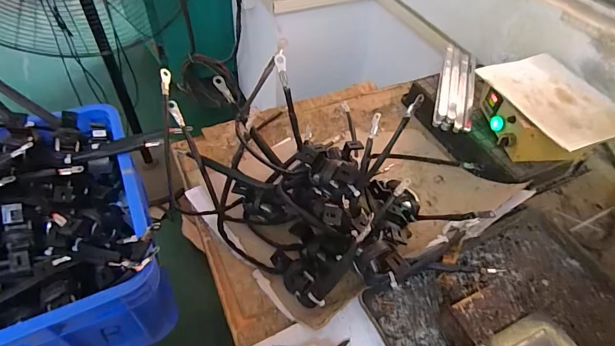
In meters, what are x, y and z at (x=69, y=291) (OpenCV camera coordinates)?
(-0.350, 0.175, 0.567)

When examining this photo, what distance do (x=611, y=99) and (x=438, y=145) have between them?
0.33 m

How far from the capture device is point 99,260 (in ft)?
1.94

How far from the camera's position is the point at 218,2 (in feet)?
6.12

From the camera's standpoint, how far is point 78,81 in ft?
5.01

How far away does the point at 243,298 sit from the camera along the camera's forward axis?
63.0 centimetres

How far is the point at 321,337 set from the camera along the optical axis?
56.1 cm

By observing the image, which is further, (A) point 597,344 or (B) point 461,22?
(B) point 461,22

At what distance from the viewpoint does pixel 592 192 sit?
784 millimetres

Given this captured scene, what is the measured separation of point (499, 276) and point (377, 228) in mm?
218

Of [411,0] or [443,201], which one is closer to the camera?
[443,201]

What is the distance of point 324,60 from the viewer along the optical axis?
5.404ft

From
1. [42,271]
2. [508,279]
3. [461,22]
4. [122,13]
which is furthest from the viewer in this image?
[122,13]

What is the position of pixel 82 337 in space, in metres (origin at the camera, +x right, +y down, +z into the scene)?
(-0.343, 0.251, 0.588)

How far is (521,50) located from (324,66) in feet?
2.79

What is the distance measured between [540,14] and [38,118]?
1.08 meters

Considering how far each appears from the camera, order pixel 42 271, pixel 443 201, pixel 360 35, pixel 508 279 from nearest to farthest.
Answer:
pixel 42 271 < pixel 508 279 < pixel 443 201 < pixel 360 35

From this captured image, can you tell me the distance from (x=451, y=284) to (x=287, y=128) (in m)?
0.49

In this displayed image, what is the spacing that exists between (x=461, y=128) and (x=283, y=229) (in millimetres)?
432

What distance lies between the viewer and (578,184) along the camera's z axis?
798mm

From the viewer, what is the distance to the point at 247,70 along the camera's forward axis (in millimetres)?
1858

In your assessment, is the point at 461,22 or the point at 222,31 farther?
the point at 222,31

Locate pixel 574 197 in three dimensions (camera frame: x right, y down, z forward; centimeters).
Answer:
(53.9, 5.0, 77.6)
